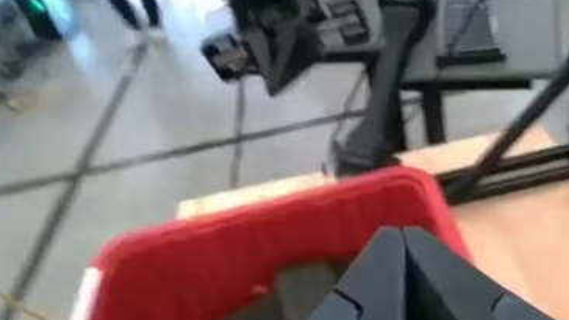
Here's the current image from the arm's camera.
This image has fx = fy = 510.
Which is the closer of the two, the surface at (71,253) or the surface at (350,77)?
the surface at (71,253)

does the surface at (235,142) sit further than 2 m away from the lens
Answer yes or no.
yes

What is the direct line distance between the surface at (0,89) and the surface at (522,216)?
4.32 m

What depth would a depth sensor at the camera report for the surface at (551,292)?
0.67 m

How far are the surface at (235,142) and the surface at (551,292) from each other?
2.31 m

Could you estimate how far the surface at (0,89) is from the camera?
4.21 m

